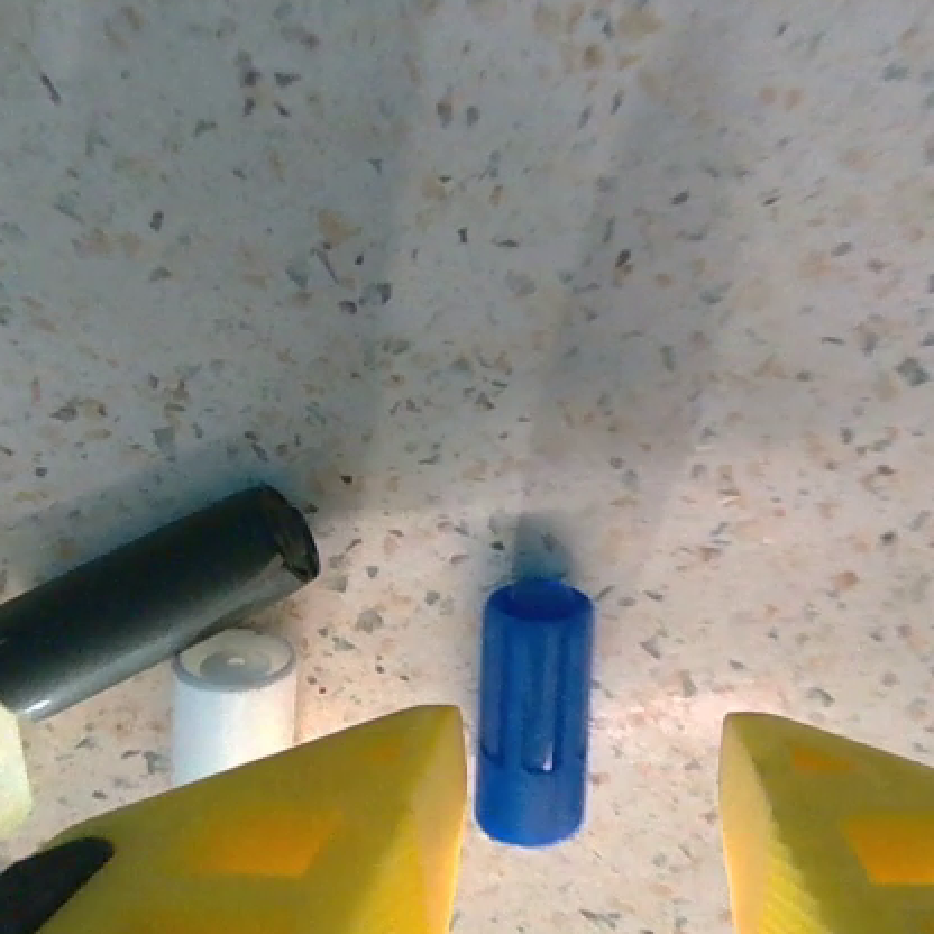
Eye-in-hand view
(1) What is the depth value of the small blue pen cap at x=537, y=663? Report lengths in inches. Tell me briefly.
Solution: The small blue pen cap at x=537, y=663 appears at a camera distance of 4.5 in.
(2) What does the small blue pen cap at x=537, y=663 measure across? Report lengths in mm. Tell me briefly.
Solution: Width-wise, the small blue pen cap at x=537, y=663 comes in at 14 mm.
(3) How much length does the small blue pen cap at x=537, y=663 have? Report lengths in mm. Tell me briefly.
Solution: At full length, the small blue pen cap at x=537, y=663 measures close to 36 mm.
